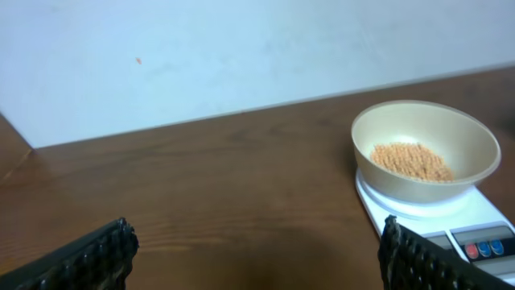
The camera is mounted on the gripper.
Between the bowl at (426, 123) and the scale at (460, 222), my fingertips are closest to the scale.
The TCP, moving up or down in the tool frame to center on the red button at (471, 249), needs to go 168 millimetres down.
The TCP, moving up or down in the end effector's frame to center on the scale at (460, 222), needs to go 156 millimetres down.
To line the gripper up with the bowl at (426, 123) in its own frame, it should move 253 millimetres right and 71 millimetres down.
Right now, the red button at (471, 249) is 332 millimetres from the gripper tips.
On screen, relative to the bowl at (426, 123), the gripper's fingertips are lower.
